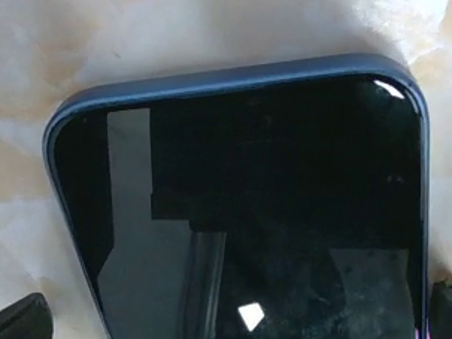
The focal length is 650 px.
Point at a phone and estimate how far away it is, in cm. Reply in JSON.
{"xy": [239, 175], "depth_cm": 12.6}
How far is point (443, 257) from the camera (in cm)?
14.4
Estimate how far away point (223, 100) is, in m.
0.119
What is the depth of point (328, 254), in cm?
13.5
